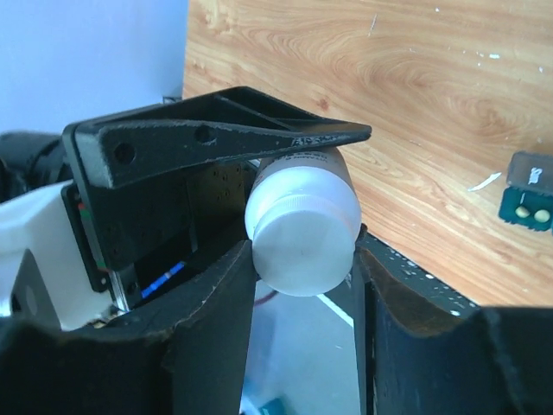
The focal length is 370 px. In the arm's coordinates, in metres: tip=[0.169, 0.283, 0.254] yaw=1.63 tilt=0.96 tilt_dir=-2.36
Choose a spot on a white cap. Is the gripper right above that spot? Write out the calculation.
White cap: pixel (305, 235)
Where the gripper would land: (303, 250)
Error right in the image ≈ 0.010 m
Error up in the image ≈ 0.010 m
Image right, in the arm's axes = (cos(yaw), sin(yaw)) = (cos(1.63), sin(1.63)) = (-0.059, 0.998)
Image up, in the arm's axes = (-sin(yaw), cos(yaw)) = (-0.998, -0.059)
Move = error right × image right + error up × image up = 0.010 × (-0.059, 0.998) + 0.010 × (-0.998, -0.059) = (-0.011, 0.009) m
Target = tip + move = (0.169, 0.283) + (-0.011, 0.009) = (0.158, 0.292) m
Distance to move = √((-0.011)² + 0.009²) = 0.014 m
Lined up (within 0.02 m)? 0.014 < 0.02, so yes
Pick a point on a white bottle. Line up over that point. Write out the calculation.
White bottle: pixel (302, 207)
Where the gripper would land: (303, 250)
Error right in the image ≈ 0.010 m
Error up in the image ≈ 0.021 m
Image right, in the arm's axes = (cos(yaw), sin(yaw)) = (cos(1.63), sin(1.63)) = (-0.059, 0.998)
Image up, in the arm's axes = (-sin(yaw), cos(yaw)) = (-0.998, -0.059)
Move = error right × image right + error up × image up = 0.010 × (-0.059, 0.998) + 0.021 × (-0.998, -0.059) = (-0.022, 0.009) m
Target = tip + move = (0.169, 0.283) + (-0.022, 0.009) = (0.147, 0.292) m
Distance to move = √((-0.022)² + 0.009²) = 0.024 m
Lined up already (within 0.02 m)? 0.024 ≥ 0.02, so no
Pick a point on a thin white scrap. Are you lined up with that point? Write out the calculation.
Thin white scrap: pixel (491, 179)
Where the gripper would land: (303, 250)
Error right in the image ≈ -0.013 m (measured in the arm's xy plane; from this camera angle, the point appears right of the landing spot)
Error up in the image ≈ 0.001 m
Image right, in the arm's axes = (cos(yaw), sin(yaw)) = (cos(1.63), sin(1.63)) = (-0.059, 0.998)
Image up, in the arm's axes = (-sin(yaw), cos(yaw)) = (-0.998, -0.059)
Move = error right × image right + error up × image up = -0.013 × (-0.059, 0.998) + 0.001 × (-0.998, -0.059) = (0.000, -0.013) m
Target = tip + move = (0.169, 0.283) + (0.000, -0.013) = (0.169, 0.270) m
Distance to move = √(0.000² + (-0.013)²) = 0.013 m
Lined up (within 0.02 m)? 0.013 < 0.02, so yes
